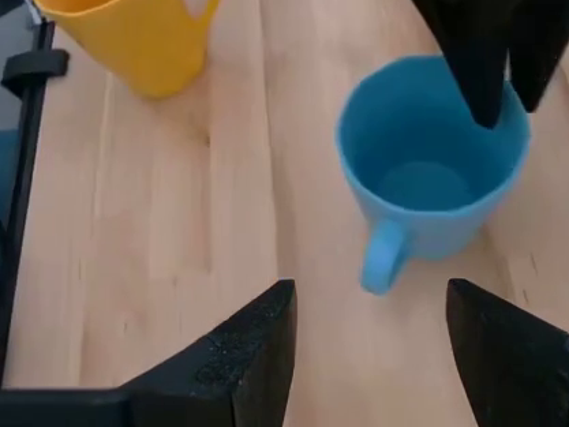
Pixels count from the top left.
Please estimate how far point <8, 296> lies from point <299, 220>. (in mm) Roughly is fine. Say it as you would aloud.
=> two hundred eighteen millimetres
Please report the distance between the lens and point <254, 53>. (in mm) Roughly is fine. Say it as you would aloud.
=> three hundred seventy-three millimetres
How far off is point <279, 367> from point <254, 53> in mm? Roughly is fine. Say it as you would aloud.
=> three hundred thirty-two millimetres
Quick one: point <18, 259> nearer the lens than point <441, 359>? (yes/no)
=> no
What distance is point <299, 220> from the camera at in mm? Roughly is fine. Say it as you would aloud.
=> three hundred six millimetres
I need the actual distance from point <441, 359> to point <134, 214>, not the on-screen one. (in mm) Roughly is fine. Say it as you would aloud.
=> two hundred thirty-eight millimetres
If I'm looking through this camera, how far away is point <8, 296> in mm? Roughly is fine. Say it as you would aloud.
=> three hundred thirty-nine millimetres
How far does the camera sit from point <134, 214> in mm? Roughly is fine. Say it as you would aloud.
=> three hundred forty-one millimetres
